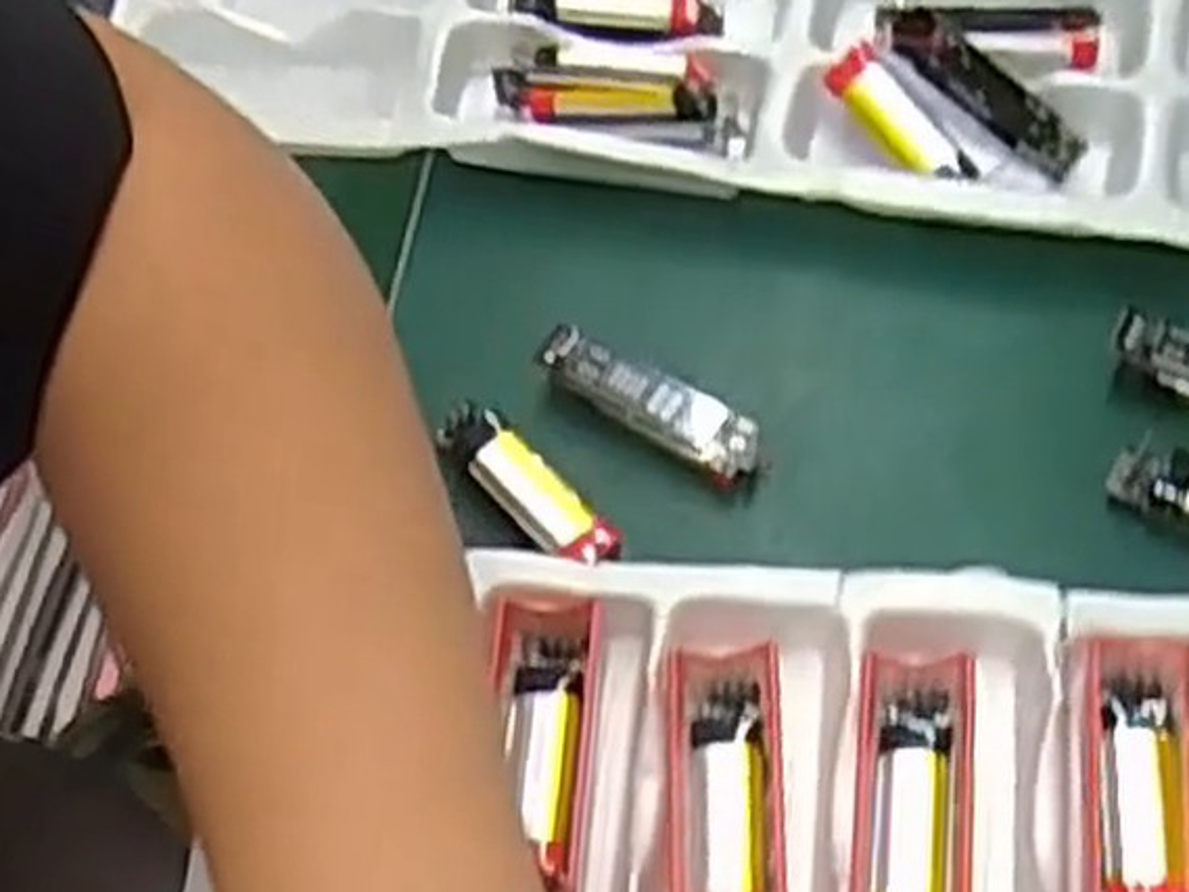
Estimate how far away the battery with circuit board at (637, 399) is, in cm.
43.8
